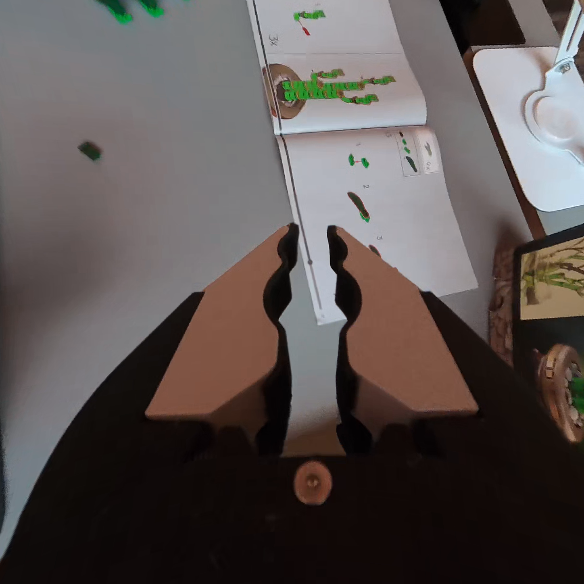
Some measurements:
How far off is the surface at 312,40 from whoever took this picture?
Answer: 33.7 cm.
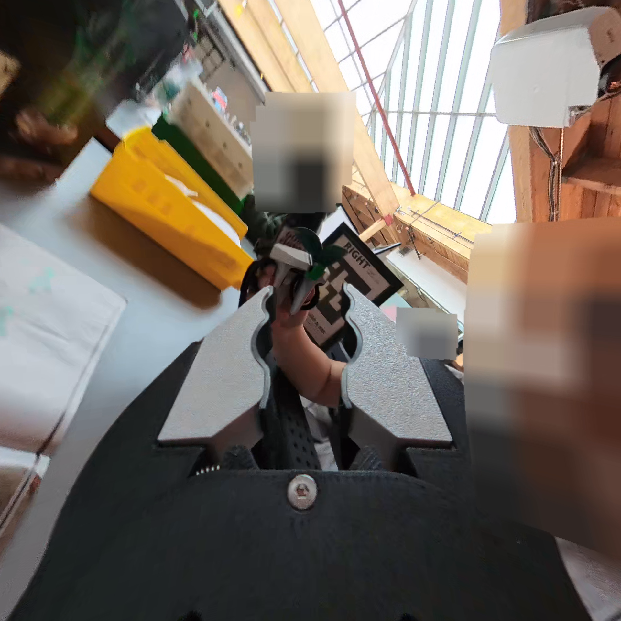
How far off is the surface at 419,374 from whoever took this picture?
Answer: 8.0 cm.
